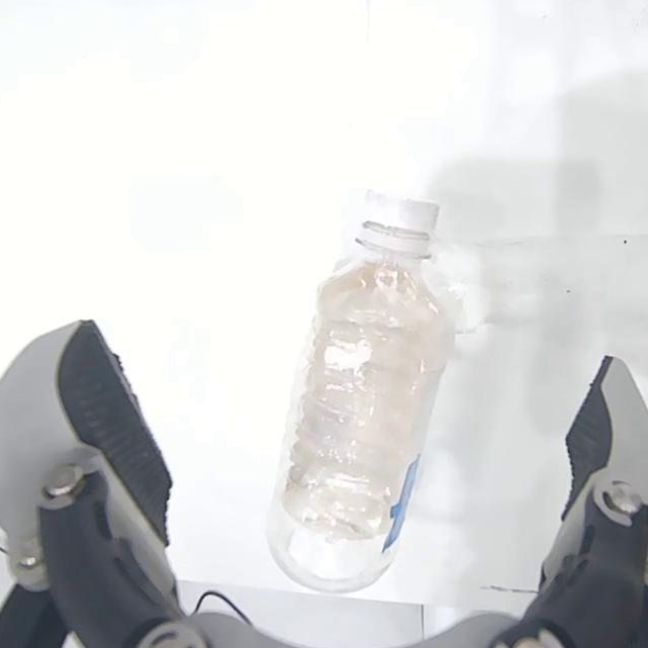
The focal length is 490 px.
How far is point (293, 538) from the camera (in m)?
0.220
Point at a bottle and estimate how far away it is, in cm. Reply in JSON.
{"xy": [379, 335], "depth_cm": 19.5}
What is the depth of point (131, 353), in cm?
27.2
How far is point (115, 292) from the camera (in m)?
0.261
